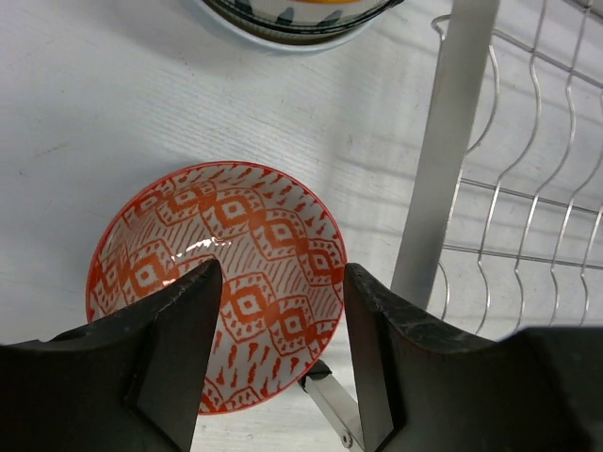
Compute the depth of the point at (x=46, y=414) in camera coordinates. In cm, please. Answer in JSON.

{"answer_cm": 5.2}

How far is the point at (x=384, y=317) to the red-patterned bowl @ (x=255, y=227) in cm? Answer in JSON.

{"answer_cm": 11.7}

What's the range from the camera to the red-patterned bowl @ (x=255, y=227) in cm? Answer in JSON.

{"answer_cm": 19.4}

Relative to the camera, is the point at (x=71, y=22) farther off than the point at (x=166, y=411)? Answer in JSON.

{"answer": true}

From the camera, how far is the point at (x=138, y=430) in cm? Answer in JSON.

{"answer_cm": 7.5}

which of the point at (x=384, y=317) and the point at (x=557, y=262) does the camera see from farther away
Answer in JSON.

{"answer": "point at (x=557, y=262)"}

Compute the depth of the point at (x=227, y=383) in camera coordinates. In cm, please. Answer in JSON.

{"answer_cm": 18.1}

Estimate how far the point at (x=557, y=262) lies from the point at (x=138, y=430) in the physical scene. In cm, please. Answer in JSON.

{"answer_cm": 38.8}

